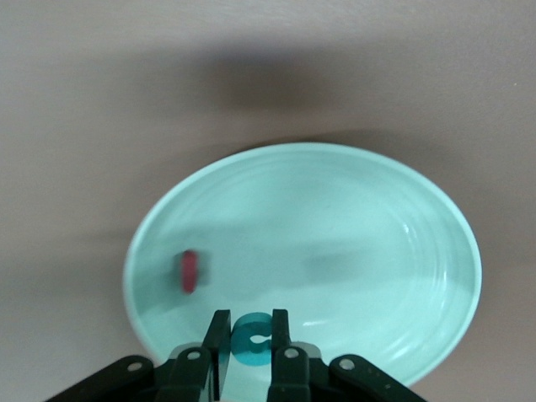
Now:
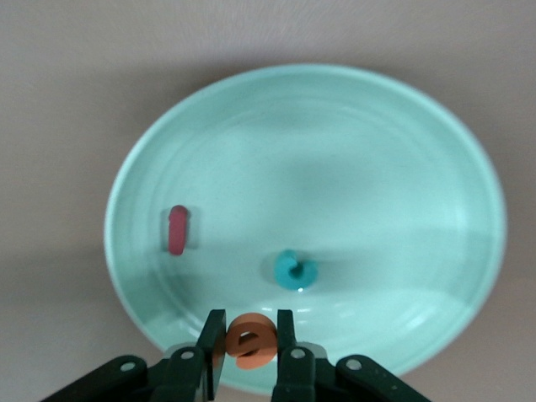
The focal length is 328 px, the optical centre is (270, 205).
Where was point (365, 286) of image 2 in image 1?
[359, 316]
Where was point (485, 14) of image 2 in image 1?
[459, 90]
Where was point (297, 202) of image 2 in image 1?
[296, 247]
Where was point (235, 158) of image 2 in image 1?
[240, 212]
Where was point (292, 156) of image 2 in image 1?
[291, 209]
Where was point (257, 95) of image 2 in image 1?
[259, 163]
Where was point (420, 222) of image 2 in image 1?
[407, 262]
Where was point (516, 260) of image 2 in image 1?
[495, 291]
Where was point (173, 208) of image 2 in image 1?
[185, 251]
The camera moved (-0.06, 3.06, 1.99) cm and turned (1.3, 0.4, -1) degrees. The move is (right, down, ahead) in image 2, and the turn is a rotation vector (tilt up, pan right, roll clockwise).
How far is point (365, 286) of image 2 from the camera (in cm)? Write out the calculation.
Same point in image 1: (359, 316)
Lens distortion: small
Corrected for the turn = (359, 316) rotated by (-1.3, -0.4, 1) degrees = (355, 326)
Disparity in y = 326 - 286 = 40 px
Pixels from centre = 326 - 205 = 121 px
Depth = (focal length · move down - pixels from centre · move ahead) / disparity = (328 · 3.06 - 121 · 1.99) / 40 = (1003.68 - 240.79) / 40 = 762.89 / 40 = 19.1 cm
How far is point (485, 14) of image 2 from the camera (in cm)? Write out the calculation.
Same point in image 1: (459, 90)
Lens distortion: small
Corrected for the turn = (459, 90) rotated by (-1.3, -0.4, 1) degrees = (456, 102)
Disparity in y = 102 - 14 = 88 px
Pixels from centre = 102 - 205 = -103 px
Depth = (focal length · move down - pixels from centre · move ahead) / disparity = (328 · 3.06 - (-103) · 1.99) / 88 = (1003.68 - (-204.97)) / 88 = 1208.65 / 88 = 13.7 cm
